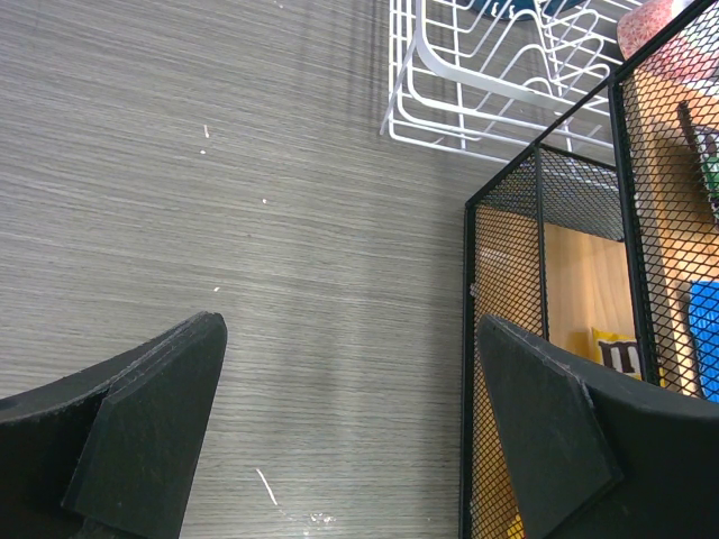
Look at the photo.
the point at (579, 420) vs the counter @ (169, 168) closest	The point at (579, 420)
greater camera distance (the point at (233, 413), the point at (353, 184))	The point at (353, 184)
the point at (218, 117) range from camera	0.324 m
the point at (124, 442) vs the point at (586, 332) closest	The point at (124, 442)
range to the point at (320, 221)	0.322 m
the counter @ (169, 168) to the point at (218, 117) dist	0.056 m
